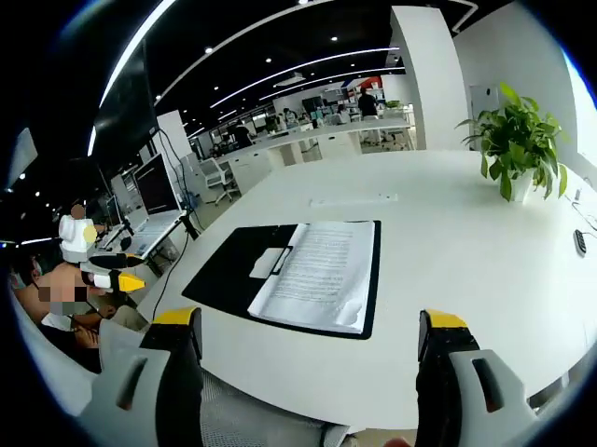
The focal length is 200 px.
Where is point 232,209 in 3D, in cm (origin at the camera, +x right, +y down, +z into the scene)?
(-34.4, -8.3, 87.1)

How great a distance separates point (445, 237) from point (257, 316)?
0.437 meters

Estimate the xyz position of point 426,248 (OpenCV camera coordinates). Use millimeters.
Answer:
(259, 44, 367)

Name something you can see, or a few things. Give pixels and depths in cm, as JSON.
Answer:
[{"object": "open folder", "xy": [225, 270], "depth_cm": 49.5}, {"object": "white table", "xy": [448, 252], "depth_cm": 33.4}]

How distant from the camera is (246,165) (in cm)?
277.6

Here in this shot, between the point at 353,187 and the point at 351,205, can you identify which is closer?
the point at 351,205

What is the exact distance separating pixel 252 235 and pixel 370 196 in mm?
406

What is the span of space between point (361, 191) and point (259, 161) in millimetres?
2315

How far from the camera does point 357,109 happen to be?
4047 millimetres

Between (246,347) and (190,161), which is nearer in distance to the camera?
(246,347)

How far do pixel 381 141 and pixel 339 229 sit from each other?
452.4 centimetres

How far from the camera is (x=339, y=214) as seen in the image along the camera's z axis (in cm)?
57.9

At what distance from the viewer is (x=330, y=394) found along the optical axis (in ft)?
0.638

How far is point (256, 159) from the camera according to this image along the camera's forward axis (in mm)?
2666

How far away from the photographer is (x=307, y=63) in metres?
3.815

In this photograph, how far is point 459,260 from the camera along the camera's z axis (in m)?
0.308

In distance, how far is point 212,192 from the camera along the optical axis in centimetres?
329.4

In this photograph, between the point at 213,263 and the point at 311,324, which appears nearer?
the point at 311,324
